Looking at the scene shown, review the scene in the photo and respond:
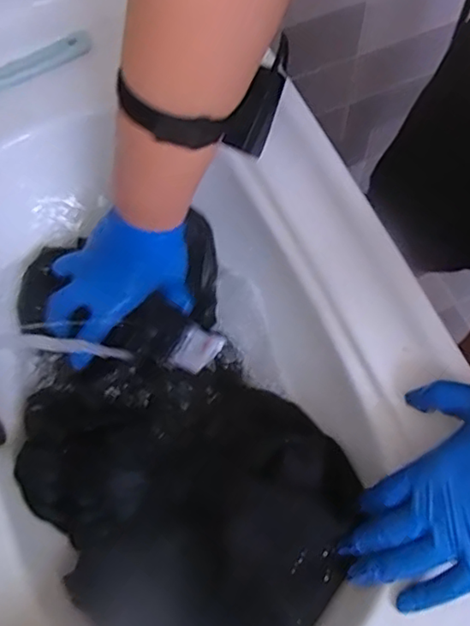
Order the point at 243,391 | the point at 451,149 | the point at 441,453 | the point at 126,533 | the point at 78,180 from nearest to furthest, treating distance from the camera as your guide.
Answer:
the point at 441,453, the point at 126,533, the point at 243,391, the point at 78,180, the point at 451,149

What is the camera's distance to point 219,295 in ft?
2.04

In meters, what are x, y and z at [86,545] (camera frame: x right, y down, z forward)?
(-0.122, 0.191, 0.494)

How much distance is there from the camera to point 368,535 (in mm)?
438

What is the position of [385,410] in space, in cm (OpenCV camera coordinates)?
(12.2, 7.9, 48.1)

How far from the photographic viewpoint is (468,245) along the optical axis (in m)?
0.86

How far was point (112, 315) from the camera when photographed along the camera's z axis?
1.872ft

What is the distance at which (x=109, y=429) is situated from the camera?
547mm

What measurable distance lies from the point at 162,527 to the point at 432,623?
22.4 centimetres

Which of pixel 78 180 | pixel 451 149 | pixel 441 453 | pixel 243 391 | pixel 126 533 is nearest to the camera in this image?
pixel 441 453

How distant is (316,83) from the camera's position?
100.9cm

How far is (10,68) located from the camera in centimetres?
63.0

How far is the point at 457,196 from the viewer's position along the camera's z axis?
837 millimetres

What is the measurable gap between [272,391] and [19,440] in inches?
9.10

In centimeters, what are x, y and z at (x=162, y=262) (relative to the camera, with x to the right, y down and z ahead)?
(-6.8, -4.7, 56.8)

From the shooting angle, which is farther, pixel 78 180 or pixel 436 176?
pixel 436 176

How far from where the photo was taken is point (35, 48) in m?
0.63

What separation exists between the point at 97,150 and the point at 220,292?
0.20 m

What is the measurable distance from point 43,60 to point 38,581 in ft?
1.64

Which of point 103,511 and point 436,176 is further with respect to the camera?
point 436,176

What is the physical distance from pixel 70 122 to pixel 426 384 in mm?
441

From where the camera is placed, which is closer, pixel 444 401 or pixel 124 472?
pixel 444 401

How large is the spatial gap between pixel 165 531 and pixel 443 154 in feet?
2.03
